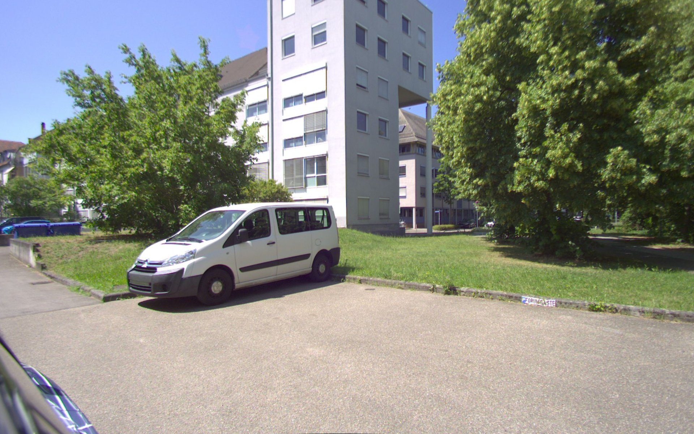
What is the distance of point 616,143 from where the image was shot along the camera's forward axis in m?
8.70

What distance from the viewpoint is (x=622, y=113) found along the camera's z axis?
9964mm

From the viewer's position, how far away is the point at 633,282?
20.9 feet

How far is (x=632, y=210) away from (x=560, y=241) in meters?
21.8

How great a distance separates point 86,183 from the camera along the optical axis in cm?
1395

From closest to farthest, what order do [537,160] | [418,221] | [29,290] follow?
1. [29,290]
2. [537,160]
3. [418,221]

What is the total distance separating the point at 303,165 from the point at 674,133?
2137cm

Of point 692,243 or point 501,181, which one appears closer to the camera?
point 501,181

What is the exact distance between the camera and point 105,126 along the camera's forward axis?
1208cm

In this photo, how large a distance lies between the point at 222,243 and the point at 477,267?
18.7 ft

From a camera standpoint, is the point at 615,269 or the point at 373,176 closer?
the point at 615,269

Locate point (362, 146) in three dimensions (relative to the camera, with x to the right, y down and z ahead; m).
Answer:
(1.53, -4.87, 26.23)

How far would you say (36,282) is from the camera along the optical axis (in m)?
8.18

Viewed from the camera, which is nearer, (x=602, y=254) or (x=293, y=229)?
(x=293, y=229)

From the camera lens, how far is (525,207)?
38.0ft

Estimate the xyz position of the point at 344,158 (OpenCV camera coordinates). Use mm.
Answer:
(190, -3814, 24829)

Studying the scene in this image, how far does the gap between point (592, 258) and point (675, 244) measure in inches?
304

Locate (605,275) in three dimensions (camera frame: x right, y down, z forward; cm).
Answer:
(531, 117, 724)

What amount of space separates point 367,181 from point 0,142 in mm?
92492

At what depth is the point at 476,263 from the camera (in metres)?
8.69

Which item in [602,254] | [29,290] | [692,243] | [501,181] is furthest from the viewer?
[692,243]

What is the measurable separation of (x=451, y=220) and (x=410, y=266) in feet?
153

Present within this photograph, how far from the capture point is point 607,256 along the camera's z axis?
11.5 metres
